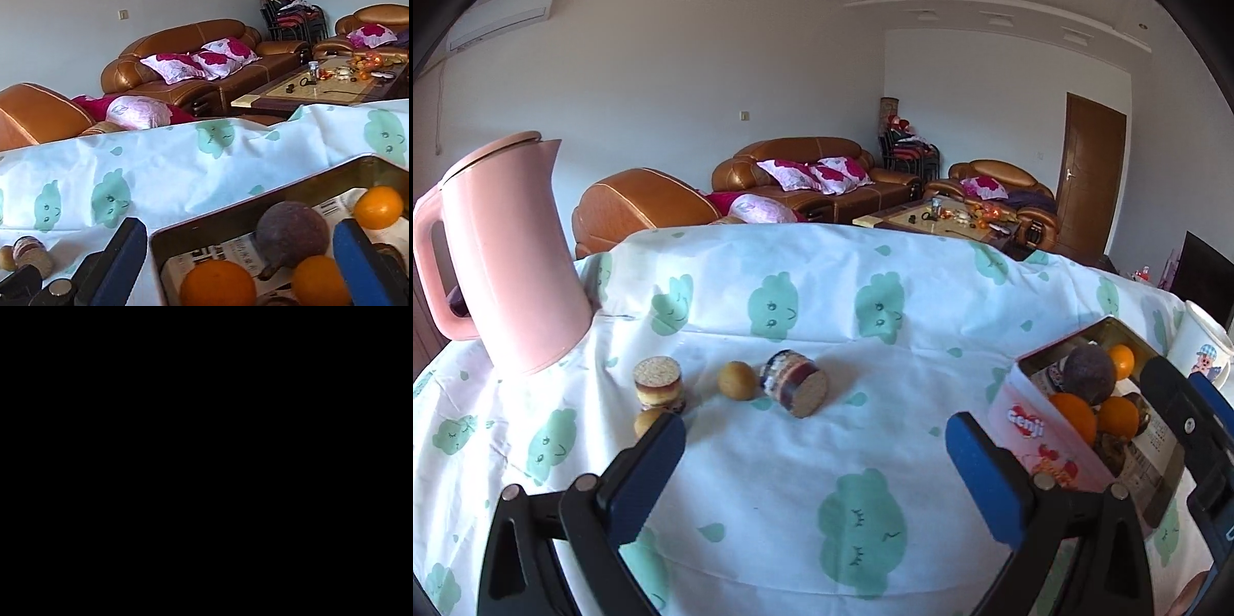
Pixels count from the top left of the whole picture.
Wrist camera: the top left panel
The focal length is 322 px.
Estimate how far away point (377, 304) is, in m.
0.072
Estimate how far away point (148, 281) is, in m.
0.224
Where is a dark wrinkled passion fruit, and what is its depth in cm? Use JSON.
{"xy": [291, 233], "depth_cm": 19.4}
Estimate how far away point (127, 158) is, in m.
0.321
